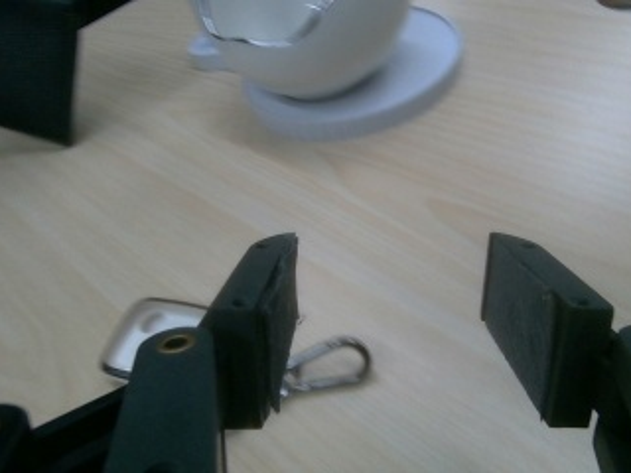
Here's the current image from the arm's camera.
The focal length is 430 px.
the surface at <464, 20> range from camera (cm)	33.9
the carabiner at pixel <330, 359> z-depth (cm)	18.7
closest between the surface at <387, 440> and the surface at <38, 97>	surface at <387, 440>
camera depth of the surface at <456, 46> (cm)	29.3
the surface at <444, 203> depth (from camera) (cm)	22.4
